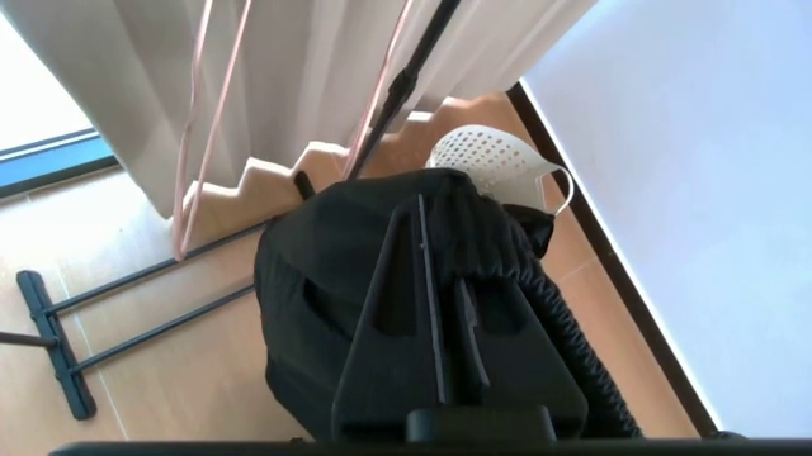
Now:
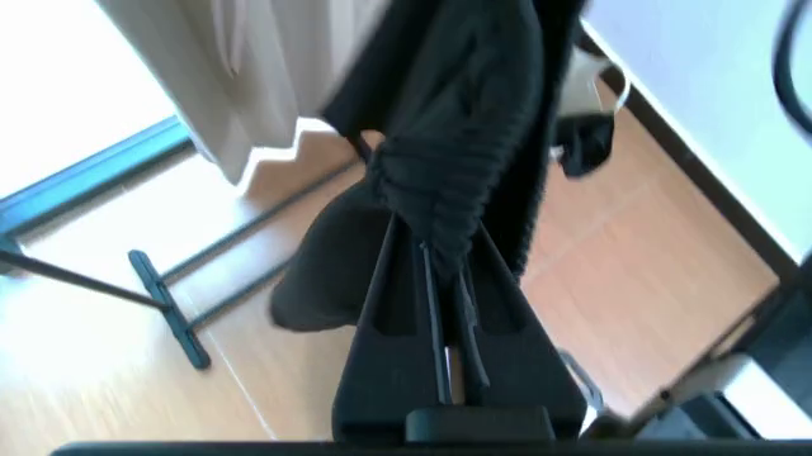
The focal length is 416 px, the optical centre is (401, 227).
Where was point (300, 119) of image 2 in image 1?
[250, 159]
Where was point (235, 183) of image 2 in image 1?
[164, 213]
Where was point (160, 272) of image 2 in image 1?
[54, 302]
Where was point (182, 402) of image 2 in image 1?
out of view
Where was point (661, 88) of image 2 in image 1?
[597, 188]
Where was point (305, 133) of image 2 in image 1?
[253, 169]
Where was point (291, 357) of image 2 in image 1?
[192, 413]
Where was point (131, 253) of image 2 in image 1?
[21, 274]
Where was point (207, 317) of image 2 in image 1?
[102, 359]
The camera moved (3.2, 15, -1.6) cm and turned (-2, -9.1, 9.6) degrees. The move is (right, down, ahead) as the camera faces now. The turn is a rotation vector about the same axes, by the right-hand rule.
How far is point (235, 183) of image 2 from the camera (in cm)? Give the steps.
Same point in image 1: (164, 213)
Lens distortion: small
With the camera's turn undone = (164, 213) rotated by (2, 9.1, -9.6) degrees = (244, 232)
Parallax in y = 232 - 183 = 49 px
Pixels from centre = 232 - 227 = 5 px
Depth = (focal length * move down - pixels from centre * move ahead) / parallax = (416 * 15 - 5 * (-1.6)) / 49 = (6240 - (-8)) / 49 = 6248 / 49 = 127.5 cm
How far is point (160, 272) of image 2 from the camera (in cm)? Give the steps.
Same point in image 1: (54, 302)
Lens distortion: small
With the camera's turn undone = (54, 302) rotated by (2, 9.1, -9.6) degrees = (169, 325)
Parallax in y = 325 - 272 = 53 px
Pixels from centre = 325 - 227 = 98 px
Depth = (focal length * move down - pixels from centre * move ahead) / parallax = (416 * 15 - 98 * (-1.6)) / 53 = (6240 - (-156.8)) / 53 = 6396.8 / 53 = 120.7 cm
